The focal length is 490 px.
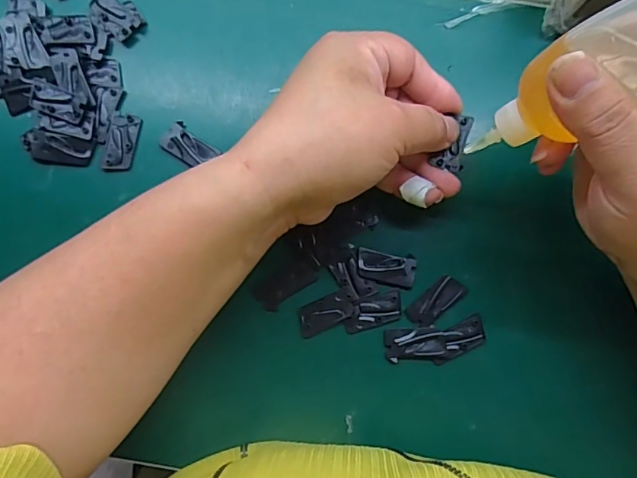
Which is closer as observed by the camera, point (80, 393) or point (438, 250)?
point (80, 393)

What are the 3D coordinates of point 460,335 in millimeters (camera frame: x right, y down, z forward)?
(81, 55, 280)

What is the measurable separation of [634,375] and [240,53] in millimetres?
286

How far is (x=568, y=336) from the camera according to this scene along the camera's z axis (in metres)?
0.272

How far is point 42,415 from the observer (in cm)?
20.8

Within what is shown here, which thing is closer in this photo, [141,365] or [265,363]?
[141,365]

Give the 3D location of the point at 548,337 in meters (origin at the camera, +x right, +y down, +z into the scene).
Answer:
(0.129, 0.055, 0.275)

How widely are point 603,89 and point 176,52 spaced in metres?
0.230

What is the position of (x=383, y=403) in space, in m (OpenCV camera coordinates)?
(0.037, 0.094, 0.279)

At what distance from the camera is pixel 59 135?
0.936 ft

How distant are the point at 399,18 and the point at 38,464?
0.968ft

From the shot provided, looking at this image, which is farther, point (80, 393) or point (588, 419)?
point (588, 419)

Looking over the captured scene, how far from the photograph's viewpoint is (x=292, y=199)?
215 mm

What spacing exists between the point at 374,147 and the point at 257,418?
0.558ft

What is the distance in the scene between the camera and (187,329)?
242 mm

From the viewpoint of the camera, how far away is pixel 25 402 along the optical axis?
0.672ft

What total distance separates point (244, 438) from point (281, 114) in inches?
7.22

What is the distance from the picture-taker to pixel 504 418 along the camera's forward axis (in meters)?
0.277

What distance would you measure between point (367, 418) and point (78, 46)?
0.897 ft

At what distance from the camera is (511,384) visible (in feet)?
0.913

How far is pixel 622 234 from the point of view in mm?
205
